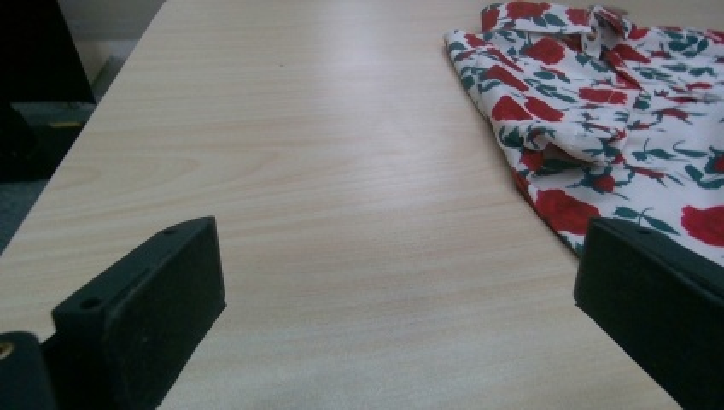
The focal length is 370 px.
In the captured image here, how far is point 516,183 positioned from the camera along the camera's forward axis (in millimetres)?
200

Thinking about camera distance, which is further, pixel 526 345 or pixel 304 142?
pixel 304 142

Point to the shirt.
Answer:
[615,128]

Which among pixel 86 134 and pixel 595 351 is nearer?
pixel 595 351

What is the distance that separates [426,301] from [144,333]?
0.341 ft

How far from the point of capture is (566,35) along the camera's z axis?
1.083 ft

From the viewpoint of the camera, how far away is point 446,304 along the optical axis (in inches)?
5.64

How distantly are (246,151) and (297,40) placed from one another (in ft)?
0.609

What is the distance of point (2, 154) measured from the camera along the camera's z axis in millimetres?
1135

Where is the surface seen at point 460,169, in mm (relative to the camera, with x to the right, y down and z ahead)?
(55, -20, 208)

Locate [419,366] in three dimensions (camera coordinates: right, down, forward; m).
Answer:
(0.019, 0.054, 0.125)

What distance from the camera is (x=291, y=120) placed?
0.240m

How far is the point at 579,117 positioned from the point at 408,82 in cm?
12.2

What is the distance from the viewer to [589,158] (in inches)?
6.96

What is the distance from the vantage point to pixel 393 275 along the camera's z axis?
5.99 inches

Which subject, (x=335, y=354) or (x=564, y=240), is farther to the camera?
(x=564, y=240)

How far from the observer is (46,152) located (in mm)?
1192

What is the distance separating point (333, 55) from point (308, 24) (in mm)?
89
